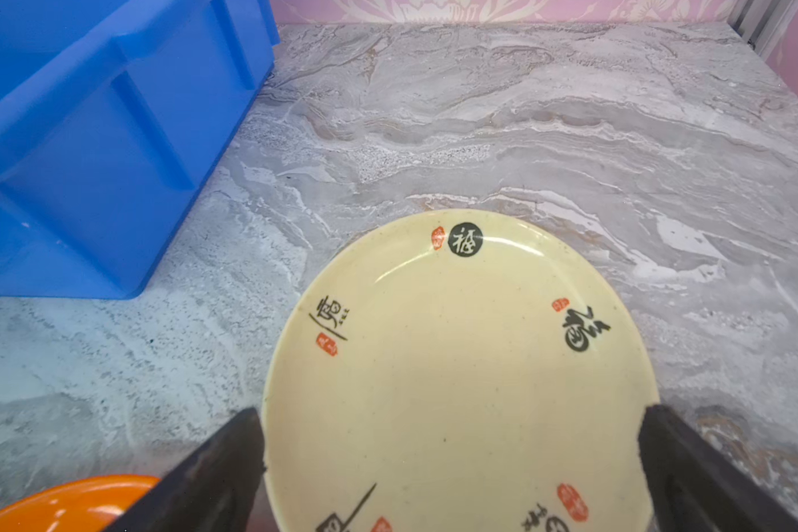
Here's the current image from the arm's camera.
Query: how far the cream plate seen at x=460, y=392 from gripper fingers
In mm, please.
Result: 73 mm
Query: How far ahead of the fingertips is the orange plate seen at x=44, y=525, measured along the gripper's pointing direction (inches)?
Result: 0.3 in
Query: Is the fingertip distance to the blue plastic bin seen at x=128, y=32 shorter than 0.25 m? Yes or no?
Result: Yes
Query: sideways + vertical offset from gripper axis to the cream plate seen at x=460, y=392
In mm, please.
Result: 5 mm to the right, then 50 mm down
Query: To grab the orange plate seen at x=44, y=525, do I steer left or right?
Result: Left
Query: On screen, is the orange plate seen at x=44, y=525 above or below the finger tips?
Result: Below
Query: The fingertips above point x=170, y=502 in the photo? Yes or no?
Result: Yes
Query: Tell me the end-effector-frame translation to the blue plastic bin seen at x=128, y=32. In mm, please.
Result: 133 mm to the left, then 78 mm up, then 109 mm forward
